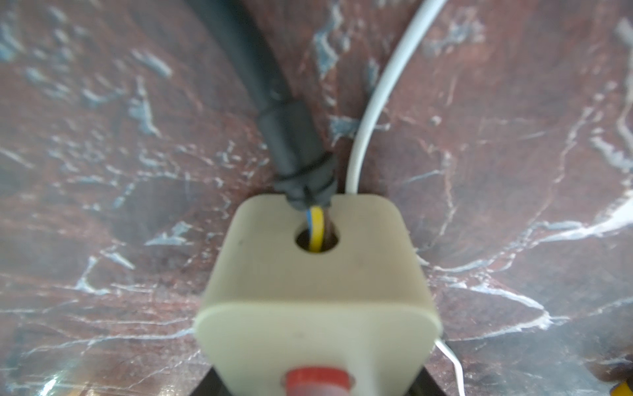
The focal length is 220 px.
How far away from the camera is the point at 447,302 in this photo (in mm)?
94

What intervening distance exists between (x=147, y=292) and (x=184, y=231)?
3.6 cm

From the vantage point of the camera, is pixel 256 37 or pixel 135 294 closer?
pixel 256 37

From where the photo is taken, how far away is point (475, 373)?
0.453 feet

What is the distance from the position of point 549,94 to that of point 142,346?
168mm

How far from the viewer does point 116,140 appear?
0.052 meters

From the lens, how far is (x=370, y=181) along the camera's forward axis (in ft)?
0.201

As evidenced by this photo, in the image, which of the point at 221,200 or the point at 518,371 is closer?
the point at 221,200

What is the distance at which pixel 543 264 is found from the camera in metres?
0.084

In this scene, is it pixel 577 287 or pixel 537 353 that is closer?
pixel 577 287

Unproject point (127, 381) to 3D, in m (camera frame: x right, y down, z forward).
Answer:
(-0.105, 0.096, 0.123)

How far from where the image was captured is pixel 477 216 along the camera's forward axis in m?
0.069

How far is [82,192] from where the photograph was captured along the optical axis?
0.192 ft

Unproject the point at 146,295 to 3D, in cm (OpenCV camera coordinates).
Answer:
(-6.4, 3.5, 8.3)

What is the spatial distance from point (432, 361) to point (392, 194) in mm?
119

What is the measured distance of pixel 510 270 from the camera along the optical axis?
85mm

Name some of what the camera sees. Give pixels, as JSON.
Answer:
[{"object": "black cable", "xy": [284, 137]}]

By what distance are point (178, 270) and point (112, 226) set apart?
0.023 metres
